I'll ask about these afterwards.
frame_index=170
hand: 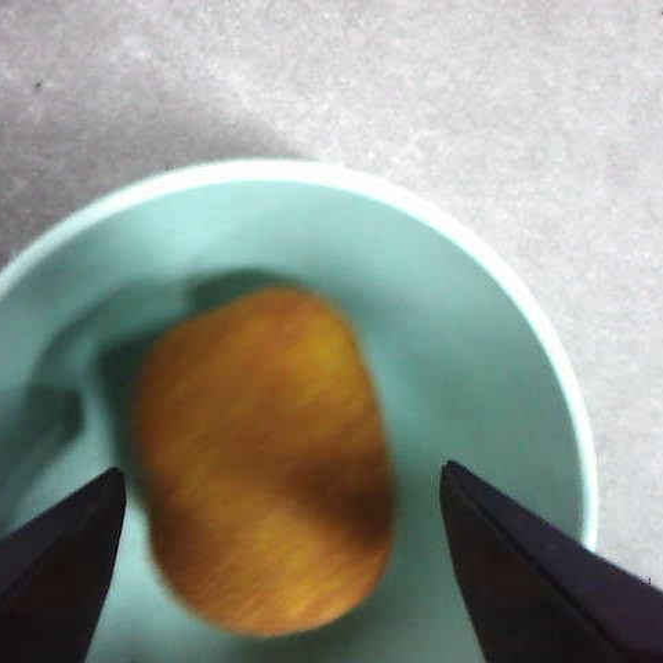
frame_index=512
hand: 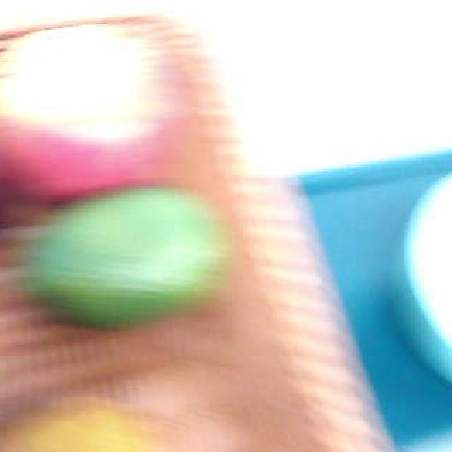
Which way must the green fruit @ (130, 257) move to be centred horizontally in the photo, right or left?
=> Right
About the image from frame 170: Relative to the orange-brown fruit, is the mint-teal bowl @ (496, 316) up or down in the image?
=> Up
